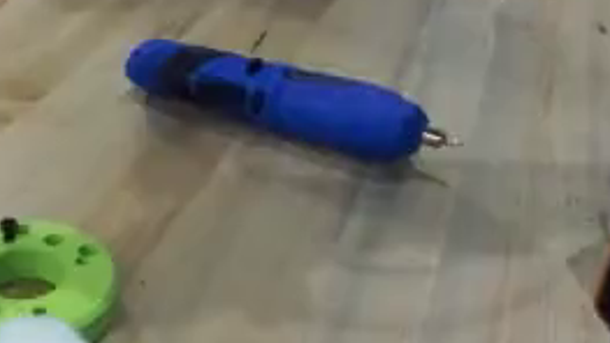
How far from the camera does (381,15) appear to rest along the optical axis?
30.65 inches

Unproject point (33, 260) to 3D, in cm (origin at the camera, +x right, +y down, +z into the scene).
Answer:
(-13.3, 4.4, 40.1)

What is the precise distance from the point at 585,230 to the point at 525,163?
7.4 centimetres

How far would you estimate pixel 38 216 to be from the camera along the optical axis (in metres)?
0.456

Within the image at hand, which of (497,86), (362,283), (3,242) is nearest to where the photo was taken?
(3,242)

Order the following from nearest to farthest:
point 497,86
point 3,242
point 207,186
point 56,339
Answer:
1. point 56,339
2. point 3,242
3. point 207,186
4. point 497,86

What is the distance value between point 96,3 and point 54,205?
301 mm

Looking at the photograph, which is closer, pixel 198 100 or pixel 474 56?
pixel 198 100

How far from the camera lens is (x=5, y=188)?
47.5cm

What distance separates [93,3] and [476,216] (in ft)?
1.268

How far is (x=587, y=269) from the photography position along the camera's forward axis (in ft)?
1.607

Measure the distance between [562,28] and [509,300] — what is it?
42.0cm

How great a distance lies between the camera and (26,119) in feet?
1.783

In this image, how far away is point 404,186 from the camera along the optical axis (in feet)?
1.766

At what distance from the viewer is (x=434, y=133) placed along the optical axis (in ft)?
1.960

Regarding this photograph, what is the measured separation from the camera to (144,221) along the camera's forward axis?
0.468 metres

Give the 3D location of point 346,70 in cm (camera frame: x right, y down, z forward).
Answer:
(3.1, -7.8, 66.9)

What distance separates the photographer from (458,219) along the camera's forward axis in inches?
20.22

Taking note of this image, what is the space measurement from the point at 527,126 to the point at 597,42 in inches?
7.80

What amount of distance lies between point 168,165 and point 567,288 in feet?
0.787

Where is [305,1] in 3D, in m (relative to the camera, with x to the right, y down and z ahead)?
(-0.002, -0.154, 0.784)
